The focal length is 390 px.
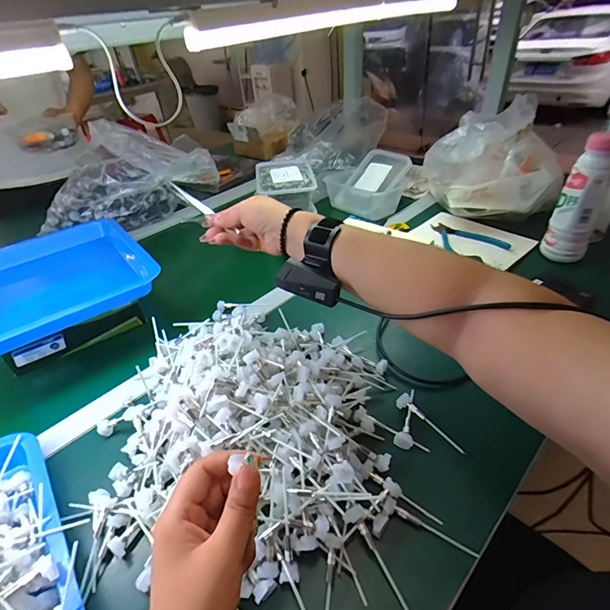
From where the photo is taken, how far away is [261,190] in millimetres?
762

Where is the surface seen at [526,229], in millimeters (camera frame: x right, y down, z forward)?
(427, -146, 744)

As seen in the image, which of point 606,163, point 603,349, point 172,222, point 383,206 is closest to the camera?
point 603,349

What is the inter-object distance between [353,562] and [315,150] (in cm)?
97.3

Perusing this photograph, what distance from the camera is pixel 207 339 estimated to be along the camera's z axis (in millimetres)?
484

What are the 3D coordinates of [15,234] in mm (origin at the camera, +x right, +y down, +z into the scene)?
(-832, -202, 1108)

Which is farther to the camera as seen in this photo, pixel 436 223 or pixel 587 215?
pixel 436 223

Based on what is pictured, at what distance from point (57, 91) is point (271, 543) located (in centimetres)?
142.0

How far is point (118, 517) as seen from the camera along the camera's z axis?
0.37m

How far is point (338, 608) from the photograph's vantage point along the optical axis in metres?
0.32

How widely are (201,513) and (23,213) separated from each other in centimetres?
118.4

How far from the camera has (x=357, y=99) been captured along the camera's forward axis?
1.15 meters

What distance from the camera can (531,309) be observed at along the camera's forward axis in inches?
12.32

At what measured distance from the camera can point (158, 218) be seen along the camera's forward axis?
0.94 metres

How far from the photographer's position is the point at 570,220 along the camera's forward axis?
630 millimetres

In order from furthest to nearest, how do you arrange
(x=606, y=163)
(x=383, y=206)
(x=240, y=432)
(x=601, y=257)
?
1. (x=383, y=206)
2. (x=601, y=257)
3. (x=606, y=163)
4. (x=240, y=432)

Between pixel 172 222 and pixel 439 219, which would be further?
pixel 172 222

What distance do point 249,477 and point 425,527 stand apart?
0.20 m

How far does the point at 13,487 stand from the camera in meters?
0.40

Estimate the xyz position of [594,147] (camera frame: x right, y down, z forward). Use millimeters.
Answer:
(422, -230, 563)

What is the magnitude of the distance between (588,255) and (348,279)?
1.800 feet

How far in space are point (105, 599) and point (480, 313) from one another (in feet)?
1.36

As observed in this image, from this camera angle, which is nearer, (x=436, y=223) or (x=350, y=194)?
(x=436, y=223)
